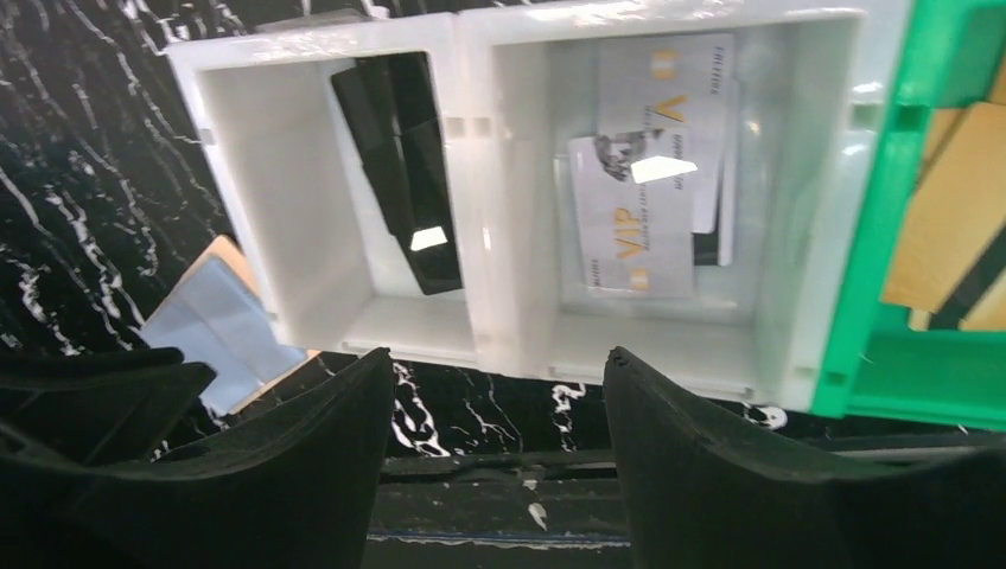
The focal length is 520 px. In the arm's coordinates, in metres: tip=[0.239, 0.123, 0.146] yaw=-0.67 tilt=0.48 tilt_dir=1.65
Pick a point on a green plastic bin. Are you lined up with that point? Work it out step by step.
Green plastic bin: pixel (883, 237)
Spot straight below the gripper: (583, 206)
Error right in the picture: about 0.102 m
Error up in the picture: about 0.030 m (measured in the arm's xy plane; from this camera angle, the point appears below the landing spot)
Picture right, in the arm's axes = (cos(yaw), sin(yaw)) = (cos(-0.67), sin(-0.67)) = (0.784, -0.621)
Picture up, in the arm's axes = (-sin(yaw), cos(yaw)) = (0.621, 0.784)
Move = error right * picture right + error up * picture up = 0.102 * (0.784, -0.621) + 0.030 * (0.621, 0.784) = (0.099, -0.040) m
Goal = tip + move = (0.239, 0.123) + (0.099, -0.040) = (0.338, 0.083) m
Distance to move = sqrt(0.099^2 + (-0.040)^2) = 0.107 m
Lined up (within 0.02 m)? 0.107 >= 0.02, so no
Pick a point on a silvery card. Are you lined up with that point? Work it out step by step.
Silvery card: pixel (634, 231)
Spot straight below the gripper: (583, 206)
Error right in the picture: about 0.026 m
Error up in the picture: about -0.010 m
Picture right, in the arm's axes = (cos(yaw), sin(yaw)) = (cos(-0.67), sin(-0.67)) = (0.784, -0.621)
Picture up, in the arm's axes = (-sin(yaw), cos(yaw)) = (0.621, 0.784)
Move = error right * picture right + error up * picture up = 0.026 * (0.784, -0.621) + (-0.010) * (0.621, 0.784) = (0.014, -0.024) m
Goal = tip + move = (0.239, 0.123) + (0.014, -0.024) = (0.253, 0.099) m
Distance to move = sqrt(0.014^2 + (-0.024)^2) = 0.028 m
Lined up (within 0.02 m)? 0.028 >= 0.02, so no
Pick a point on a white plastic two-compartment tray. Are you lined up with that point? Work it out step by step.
White plastic two-compartment tray: pixel (475, 178)
Spot straight below the gripper: (583, 206)
Error right in the picture: about -0.027 m
Error up in the picture: about 0.034 m
Picture right, in the arm's axes = (cos(yaw), sin(yaw)) = (cos(-0.67), sin(-0.67)) = (0.784, -0.621)
Picture up, in the arm's axes = (-sin(yaw), cos(yaw)) = (0.621, 0.784)
Move = error right * picture right + error up * picture up = -0.027 * (0.784, -0.621) + 0.034 * (0.621, 0.784) = (0.000, 0.043) m
Goal = tip + move = (0.239, 0.123) + (0.000, 0.043) = (0.239, 0.166) m
Distance to move = sqrt(0.000^2 + 0.043^2) = 0.043 m
Lined up (within 0.02 m)? 0.043 >= 0.02, so no
